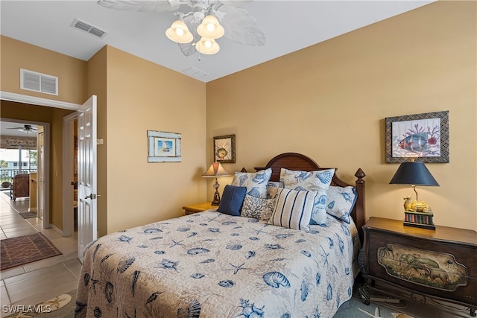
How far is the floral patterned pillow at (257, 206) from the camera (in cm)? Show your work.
Endpoints: (242, 204), (273, 210)
True size ≈ 34.1 cm
Size in pixels = √((273 − 242)² + (210 − 204)²) = 32 px
Focal length ≈ 220 px
Depth = focal length × true size ÷ size in pixels = 220 × 34.1 ÷ 32 = 234.4 cm
